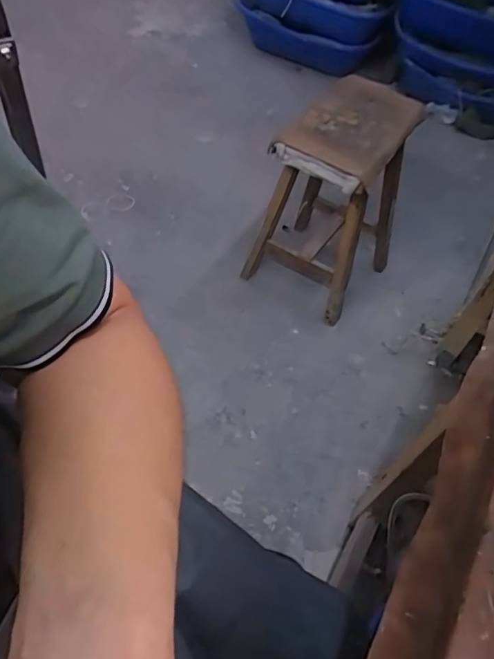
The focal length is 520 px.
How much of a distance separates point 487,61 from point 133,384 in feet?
6.020

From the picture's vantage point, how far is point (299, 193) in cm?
146.7

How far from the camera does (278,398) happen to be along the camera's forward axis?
119.9cm

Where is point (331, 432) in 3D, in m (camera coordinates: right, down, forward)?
(0.186, 0.227, 1.151)

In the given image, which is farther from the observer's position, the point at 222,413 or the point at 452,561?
the point at 222,413

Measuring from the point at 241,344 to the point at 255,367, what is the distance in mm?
73

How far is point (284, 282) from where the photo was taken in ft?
4.630

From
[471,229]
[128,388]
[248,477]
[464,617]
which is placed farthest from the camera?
[471,229]

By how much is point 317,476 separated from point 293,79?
1682mm

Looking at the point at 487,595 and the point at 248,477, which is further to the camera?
the point at 248,477

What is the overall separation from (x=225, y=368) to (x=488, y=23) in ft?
4.242

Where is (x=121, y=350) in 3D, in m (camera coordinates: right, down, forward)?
(-0.069, 0.012, 0.287)

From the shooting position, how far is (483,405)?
1.568 ft

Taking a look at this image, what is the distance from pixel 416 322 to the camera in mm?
1333

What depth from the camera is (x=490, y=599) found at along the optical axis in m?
0.318

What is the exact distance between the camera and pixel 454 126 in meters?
1.808

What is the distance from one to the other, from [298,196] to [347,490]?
82.0 cm

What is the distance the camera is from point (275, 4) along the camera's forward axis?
2.034 meters

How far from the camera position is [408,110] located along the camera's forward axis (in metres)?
1.088

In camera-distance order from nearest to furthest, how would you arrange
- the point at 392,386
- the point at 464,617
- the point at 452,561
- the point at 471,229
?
the point at 464,617, the point at 452,561, the point at 392,386, the point at 471,229

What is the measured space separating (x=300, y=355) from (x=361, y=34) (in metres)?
1.287

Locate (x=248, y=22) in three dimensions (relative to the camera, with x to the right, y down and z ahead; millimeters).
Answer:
(6, -1327, 2260)

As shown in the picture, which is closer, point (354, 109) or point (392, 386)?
point (354, 109)
